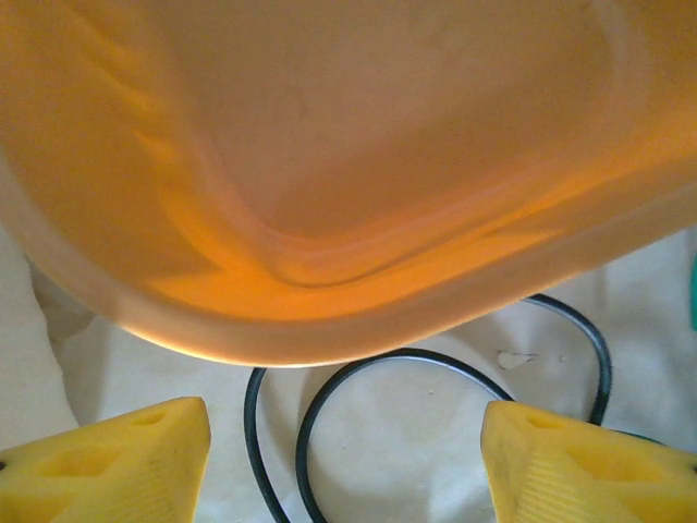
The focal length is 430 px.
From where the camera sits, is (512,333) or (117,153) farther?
(512,333)

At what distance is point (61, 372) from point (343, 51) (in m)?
0.125

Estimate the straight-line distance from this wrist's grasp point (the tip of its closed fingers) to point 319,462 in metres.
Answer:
0.037

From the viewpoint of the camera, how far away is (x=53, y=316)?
0.407 feet

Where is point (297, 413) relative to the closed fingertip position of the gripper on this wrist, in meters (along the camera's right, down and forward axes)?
(-0.013, 0.008, 0.029)

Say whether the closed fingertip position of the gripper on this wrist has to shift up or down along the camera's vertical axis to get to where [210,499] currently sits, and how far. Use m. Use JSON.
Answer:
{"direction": "down", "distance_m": 0.033}

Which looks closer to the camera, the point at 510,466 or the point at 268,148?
the point at 510,466

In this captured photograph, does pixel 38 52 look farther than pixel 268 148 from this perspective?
No

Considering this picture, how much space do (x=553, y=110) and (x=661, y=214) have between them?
7.6 centimetres

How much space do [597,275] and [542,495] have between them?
0.080 meters

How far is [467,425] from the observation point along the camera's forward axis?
123 mm

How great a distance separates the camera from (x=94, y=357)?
0.123m

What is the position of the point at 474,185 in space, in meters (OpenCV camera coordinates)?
(0.038, -0.023, 0.123)

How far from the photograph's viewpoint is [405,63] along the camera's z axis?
125mm

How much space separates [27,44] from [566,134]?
0.131 meters

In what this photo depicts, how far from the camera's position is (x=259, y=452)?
122 mm

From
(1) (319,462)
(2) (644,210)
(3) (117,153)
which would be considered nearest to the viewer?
(2) (644,210)

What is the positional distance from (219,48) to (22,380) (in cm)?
10.5

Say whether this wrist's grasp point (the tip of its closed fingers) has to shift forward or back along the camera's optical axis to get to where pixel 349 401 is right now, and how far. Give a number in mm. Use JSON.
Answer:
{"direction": "forward", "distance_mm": 29}

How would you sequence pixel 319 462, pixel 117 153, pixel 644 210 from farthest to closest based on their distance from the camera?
pixel 319 462
pixel 117 153
pixel 644 210

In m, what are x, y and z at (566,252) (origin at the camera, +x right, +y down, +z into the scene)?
(0.032, -0.002, 0.060)

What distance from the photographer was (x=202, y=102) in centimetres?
12.4

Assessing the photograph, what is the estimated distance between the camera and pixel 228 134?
124mm

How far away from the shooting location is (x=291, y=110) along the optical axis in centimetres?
12.5

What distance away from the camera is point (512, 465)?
0.079 metres

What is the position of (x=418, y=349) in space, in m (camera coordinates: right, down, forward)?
(0.022, 0.024, 0.123)

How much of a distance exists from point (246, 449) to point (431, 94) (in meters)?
0.116
